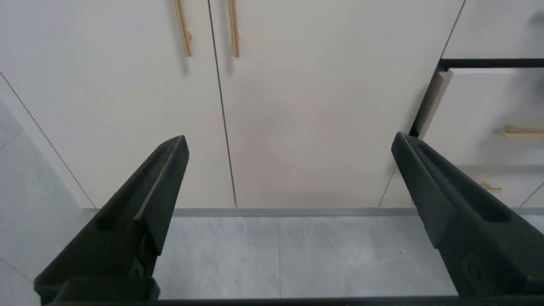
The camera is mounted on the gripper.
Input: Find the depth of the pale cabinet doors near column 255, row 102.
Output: 0.535m.
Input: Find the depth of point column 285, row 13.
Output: 0.422m.
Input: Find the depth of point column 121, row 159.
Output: 0.651m.
